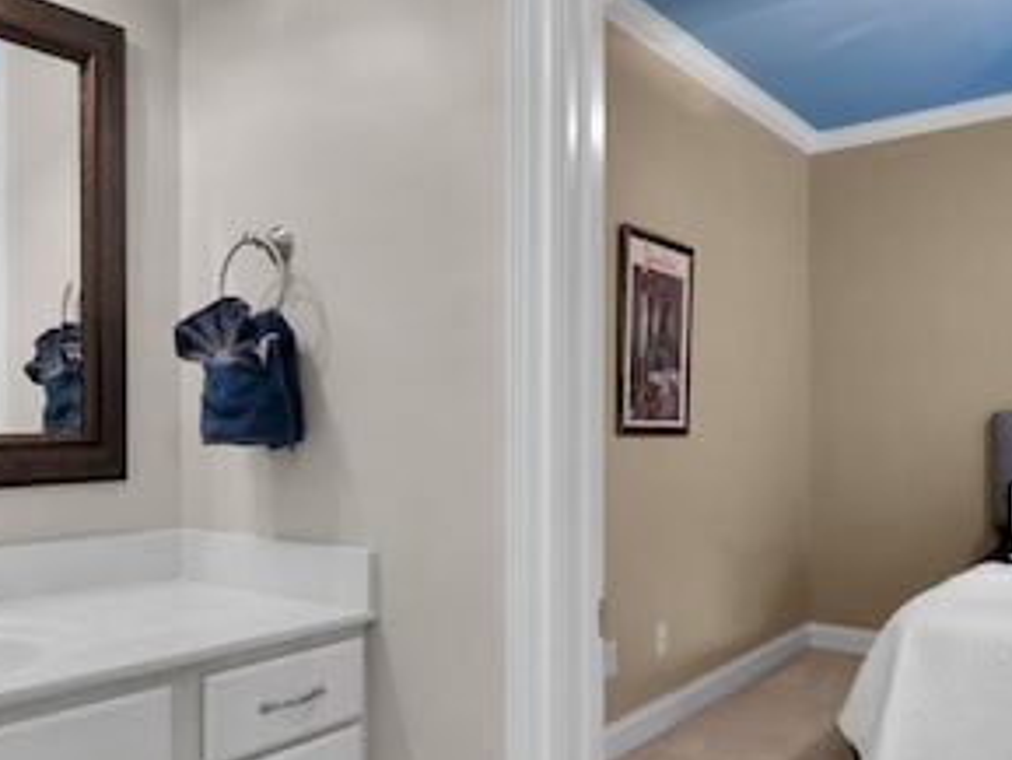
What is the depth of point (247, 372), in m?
1.719
